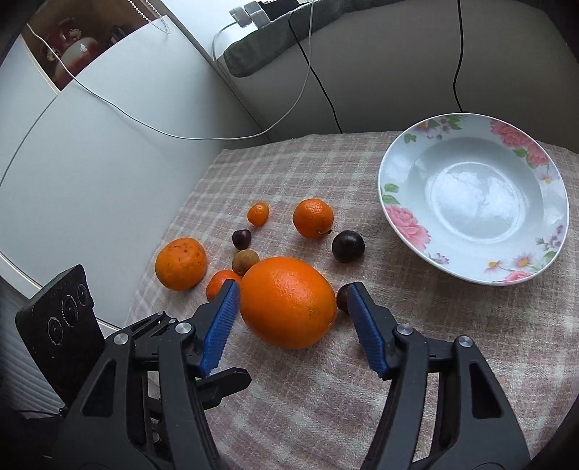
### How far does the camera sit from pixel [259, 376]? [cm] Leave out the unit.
15.9

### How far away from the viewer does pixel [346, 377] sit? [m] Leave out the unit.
0.128

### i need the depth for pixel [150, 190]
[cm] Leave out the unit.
38.5

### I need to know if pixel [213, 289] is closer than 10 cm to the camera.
No

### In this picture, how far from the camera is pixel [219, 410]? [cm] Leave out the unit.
15.1

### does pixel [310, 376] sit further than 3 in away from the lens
Yes

